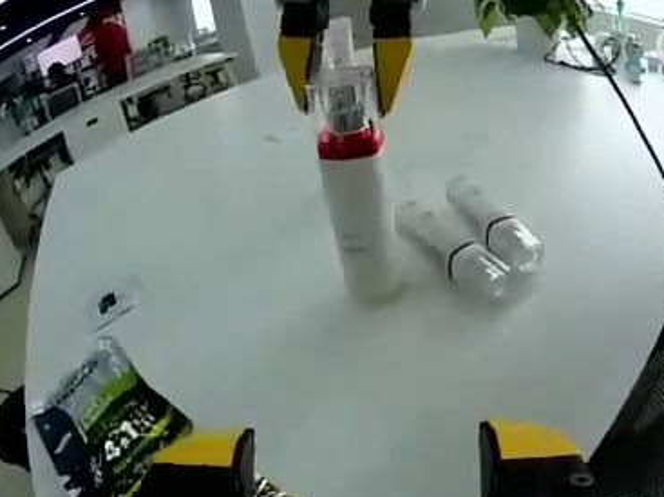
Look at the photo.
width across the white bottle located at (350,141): 3.7 cm
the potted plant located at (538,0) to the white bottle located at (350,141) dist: 102.2 cm
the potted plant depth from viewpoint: 82.0 cm
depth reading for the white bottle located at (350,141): 21.6 cm
